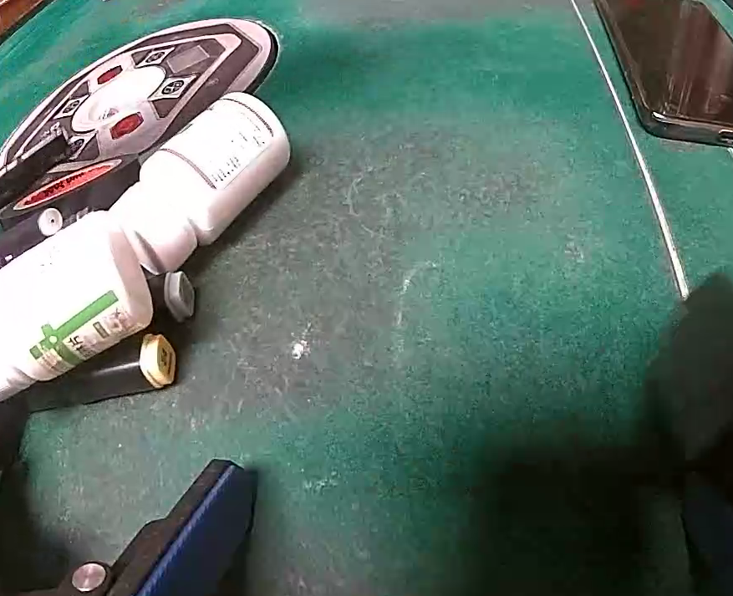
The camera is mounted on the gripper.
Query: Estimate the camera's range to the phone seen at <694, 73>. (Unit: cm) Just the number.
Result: 19
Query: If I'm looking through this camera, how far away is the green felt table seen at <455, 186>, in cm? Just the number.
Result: 17
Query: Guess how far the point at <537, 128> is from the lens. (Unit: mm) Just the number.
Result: 185
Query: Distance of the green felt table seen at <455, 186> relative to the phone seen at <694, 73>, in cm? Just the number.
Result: 14
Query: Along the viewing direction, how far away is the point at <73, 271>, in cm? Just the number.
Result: 11
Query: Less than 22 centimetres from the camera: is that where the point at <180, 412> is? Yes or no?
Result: Yes
